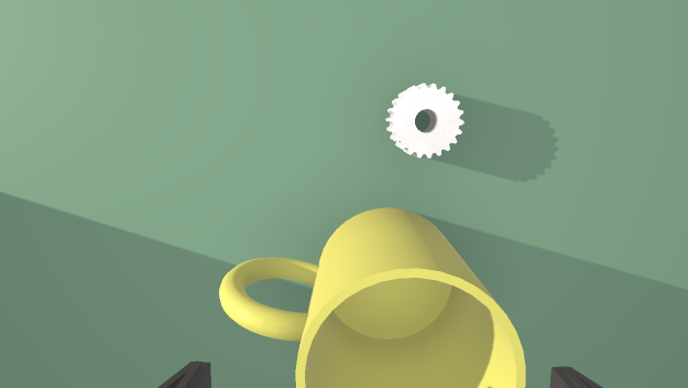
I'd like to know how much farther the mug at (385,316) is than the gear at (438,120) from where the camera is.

3.5 centimetres.

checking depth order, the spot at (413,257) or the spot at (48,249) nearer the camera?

The spot at (413,257).

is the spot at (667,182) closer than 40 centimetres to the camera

Yes.

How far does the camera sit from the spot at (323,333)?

21.5 centimetres.

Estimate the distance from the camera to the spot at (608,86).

23.9 centimetres.

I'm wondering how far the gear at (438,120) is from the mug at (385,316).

10.6 centimetres.

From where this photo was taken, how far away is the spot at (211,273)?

25.7 centimetres.

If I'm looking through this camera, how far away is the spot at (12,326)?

26.4 centimetres.

